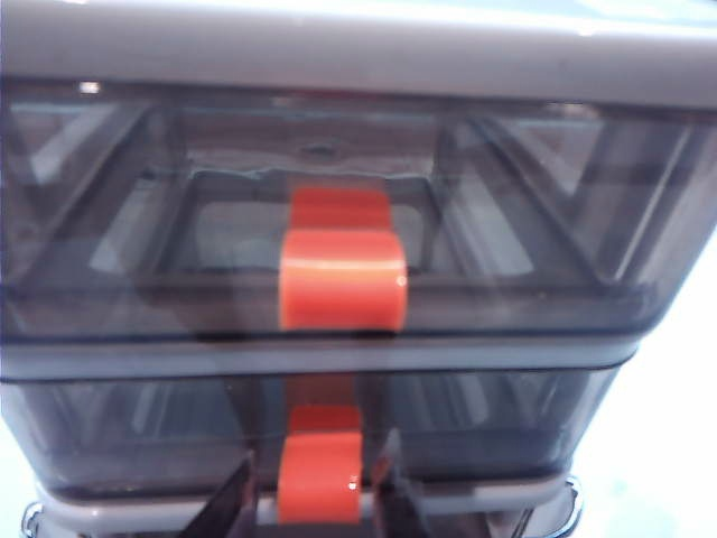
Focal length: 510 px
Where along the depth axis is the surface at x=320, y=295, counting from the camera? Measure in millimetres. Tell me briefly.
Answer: The camera sees the surface at x=320, y=295 at a depth of 69 millimetres.
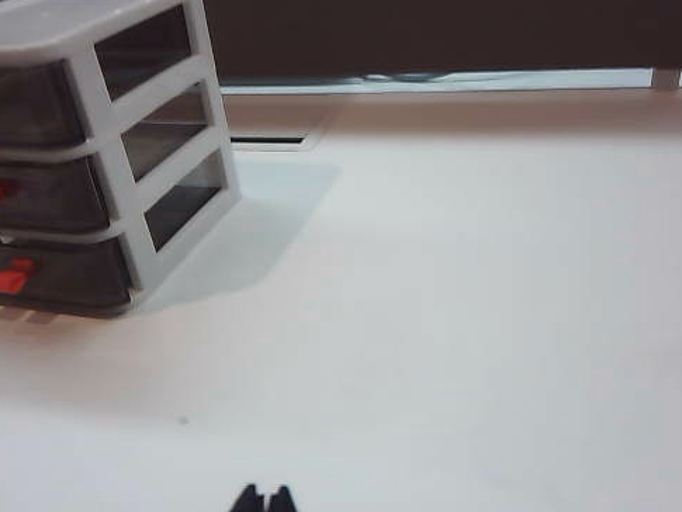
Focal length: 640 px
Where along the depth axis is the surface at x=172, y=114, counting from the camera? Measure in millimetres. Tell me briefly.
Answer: The camera sees the surface at x=172, y=114 at a depth of 413 millimetres.
